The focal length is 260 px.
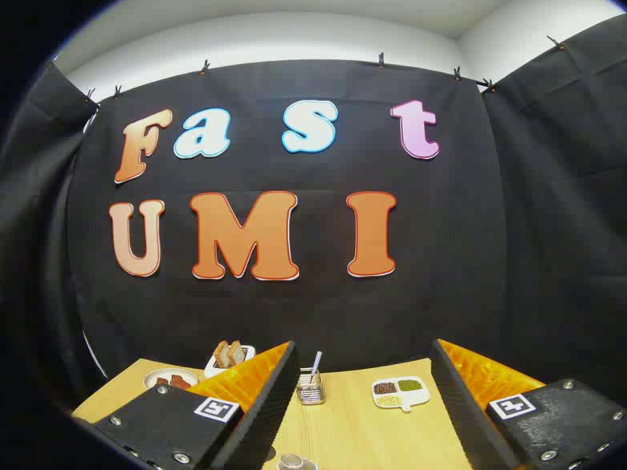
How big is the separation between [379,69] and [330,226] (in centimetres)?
75.4

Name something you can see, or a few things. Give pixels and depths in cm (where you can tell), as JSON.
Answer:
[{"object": "round plate", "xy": [167, 375], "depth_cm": 65.3}, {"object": "wire holder", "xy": [311, 387]}, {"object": "table", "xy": [359, 435]}]

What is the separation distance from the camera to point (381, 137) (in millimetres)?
802

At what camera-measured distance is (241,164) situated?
0.805m

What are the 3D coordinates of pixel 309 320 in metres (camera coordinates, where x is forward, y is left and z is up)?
(0.762, 0.020, -0.295)

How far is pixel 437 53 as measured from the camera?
0.965 metres

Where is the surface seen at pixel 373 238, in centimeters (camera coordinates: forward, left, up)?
(77.5, -18.0, -1.2)

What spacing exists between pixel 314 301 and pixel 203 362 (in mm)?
501

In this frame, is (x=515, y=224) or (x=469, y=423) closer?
(x=469, y=423)

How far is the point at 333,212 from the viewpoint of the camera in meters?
0.782

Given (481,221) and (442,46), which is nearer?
(481,221)

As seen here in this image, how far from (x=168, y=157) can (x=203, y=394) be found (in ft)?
3.189

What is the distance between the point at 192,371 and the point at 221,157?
0.835 meters

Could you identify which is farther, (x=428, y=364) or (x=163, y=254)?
(x=163, y=254)

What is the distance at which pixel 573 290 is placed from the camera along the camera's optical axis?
477mm

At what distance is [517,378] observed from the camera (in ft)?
0.233

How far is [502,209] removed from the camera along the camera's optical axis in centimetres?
77.1

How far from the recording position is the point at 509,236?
752 mm
